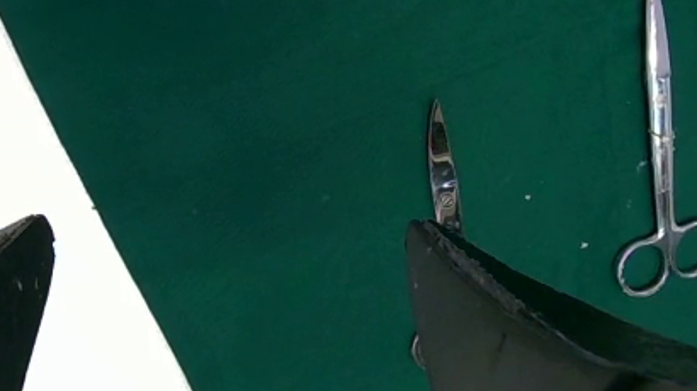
What is the lateral distance, with direction, from the gripper tips to the scissors located at (667, 240)? (Unit: metres)
=> Right by 0.199 m
Say the depth of the scissors located at (667, 240). (Unit: metres)
=> 0.313 m
